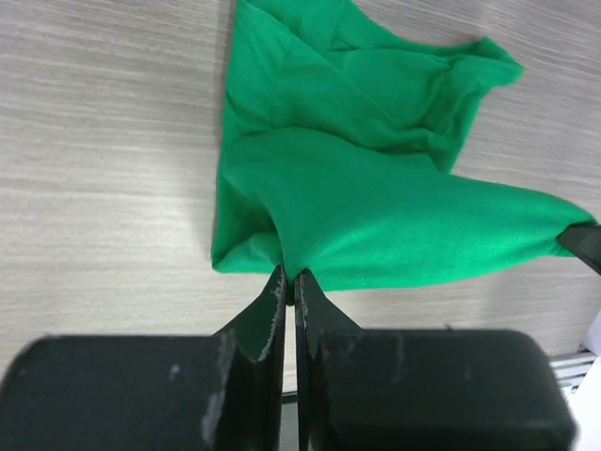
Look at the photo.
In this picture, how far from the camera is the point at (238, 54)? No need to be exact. 253 mm.
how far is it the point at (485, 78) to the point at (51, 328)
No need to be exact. 426 mm.
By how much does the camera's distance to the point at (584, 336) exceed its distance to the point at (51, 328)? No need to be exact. 316 mm.
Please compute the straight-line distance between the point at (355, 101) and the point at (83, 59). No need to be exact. 191 mm.
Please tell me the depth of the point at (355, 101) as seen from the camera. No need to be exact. 292 mm.
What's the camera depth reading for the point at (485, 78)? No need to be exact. 323 mm.
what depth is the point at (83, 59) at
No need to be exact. 231 mm.
